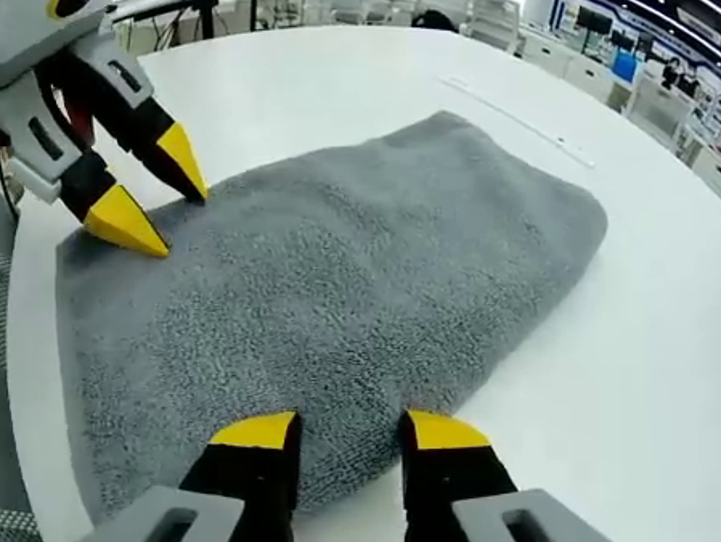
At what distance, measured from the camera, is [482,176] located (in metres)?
0.22

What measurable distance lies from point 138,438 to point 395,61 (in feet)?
2.03

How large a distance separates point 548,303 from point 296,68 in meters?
0.46

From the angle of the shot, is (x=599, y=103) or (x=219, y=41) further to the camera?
(x=599, y=103)

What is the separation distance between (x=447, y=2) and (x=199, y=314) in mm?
3150

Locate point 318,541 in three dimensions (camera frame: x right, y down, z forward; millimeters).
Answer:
(-14, 104, 100)

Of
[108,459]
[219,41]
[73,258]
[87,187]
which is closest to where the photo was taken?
[108,459]

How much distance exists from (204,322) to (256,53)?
554 mm

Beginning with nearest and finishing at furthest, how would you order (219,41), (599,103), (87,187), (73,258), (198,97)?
(87,187), (73,258), (198,97), (219,41), (599,103)

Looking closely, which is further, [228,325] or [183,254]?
[183,254]

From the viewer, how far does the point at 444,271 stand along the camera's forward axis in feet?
0.53

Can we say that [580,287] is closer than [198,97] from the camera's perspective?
Yes

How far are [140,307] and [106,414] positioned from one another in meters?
0.05

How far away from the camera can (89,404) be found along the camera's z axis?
0.10 metres

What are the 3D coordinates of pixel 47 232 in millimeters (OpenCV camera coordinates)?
(-241, -29, 179)

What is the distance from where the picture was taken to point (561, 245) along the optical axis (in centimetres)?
18.4

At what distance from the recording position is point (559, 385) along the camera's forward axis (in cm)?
15.6

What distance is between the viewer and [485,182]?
21.5cm

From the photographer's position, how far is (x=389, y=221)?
0.18 meters

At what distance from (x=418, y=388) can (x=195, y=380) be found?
0.287 feet

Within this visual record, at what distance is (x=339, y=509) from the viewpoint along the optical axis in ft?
0.36

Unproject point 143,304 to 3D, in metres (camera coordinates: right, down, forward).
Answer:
(-0.100, 0.016, 0.134)

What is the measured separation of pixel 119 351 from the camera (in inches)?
4.67
